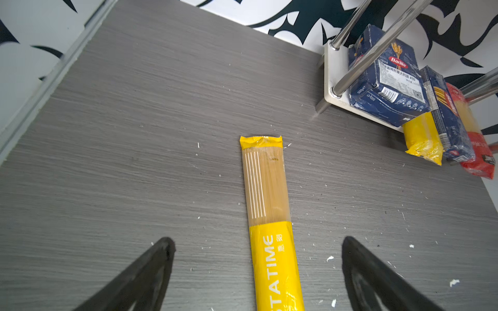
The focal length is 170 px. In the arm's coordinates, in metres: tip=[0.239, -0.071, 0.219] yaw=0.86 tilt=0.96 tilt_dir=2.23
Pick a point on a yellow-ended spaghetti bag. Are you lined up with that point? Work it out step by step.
Yellow-ended spaghetti bag: pixel (277, 282)
Where the gripper would land if it went straight down: (217, 245)
Error right in the picture ≈ 0.084 m
Error up in the picture ≈ -0.044 m
Picture right, in the arm's axes = (cos(yaw), sin(yaw)) = (cos(0.86), sin(0.86)) = (0.652, 0.758)
Picture up, in the arm's axes = (-sin(yaw), cos(yaw)) = (-0.758, 0.652)
Move = error right × picture right + error up × picture up = 0.084 × (0.652, 0.758) + (-0.044) × (-0.758, 0.652) = (0.088, 0.035) m
New position = tip + move = (0.239, -0.071) + (0.088, 0.035) = (0.327, -0.036) m
Distance to move = √(0.088² + 0.035²) = 0.095 m
Lined up (within 0.02 m)? 0.095 ≥ 0.02, so no
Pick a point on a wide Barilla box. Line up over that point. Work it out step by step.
Wide Barilla box: pixel (386, 92)
Where the gripper would land if it went straight down: (217, 245)
Error right in the picture ≈ 0.294 m
Error up in the picture ≈ 0.250 m
Picture right, in the arm's axes = (cos(yaw), sin(yaw)) = (cos(0.86), sin(0.86)) = (0.652, 0.758)
Picture up, in the arm's axes = (-sin(yaw), cos(yaw)) = (-0.758, 0.652)
Move = error right × picture right + error up × picture up = 0.294 × (0.652, 0.758) + 0.250 × (-0.758, 0.652) = (0.002, 0.386) m
New position = tip + move = (0.239, -0.071) + (0.002, 0.386) = (0.241, 0.315) m
Distance to move = √(0.002² + 0.386²) = 0.386 m
Lined up before moving (within 0.02 m)? 0.386 ≥ 0.02, so no
